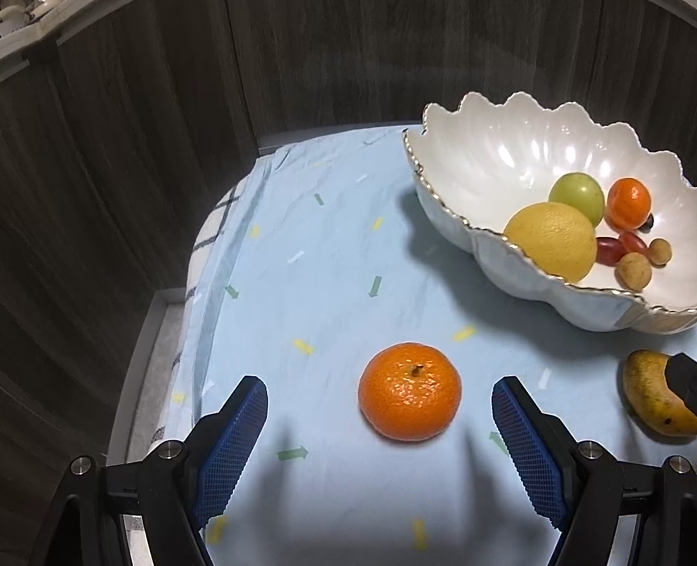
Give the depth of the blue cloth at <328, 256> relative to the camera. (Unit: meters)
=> About 0.238 meters
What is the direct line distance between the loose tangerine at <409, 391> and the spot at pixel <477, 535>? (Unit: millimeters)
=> About 77 millimeters
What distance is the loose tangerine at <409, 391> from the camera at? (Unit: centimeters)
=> About 13.4 centimeters
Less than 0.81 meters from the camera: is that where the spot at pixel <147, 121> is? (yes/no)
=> Yes
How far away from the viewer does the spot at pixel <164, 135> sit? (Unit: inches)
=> About 19.8 inches
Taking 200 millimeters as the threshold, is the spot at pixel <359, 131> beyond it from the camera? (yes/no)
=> Yes
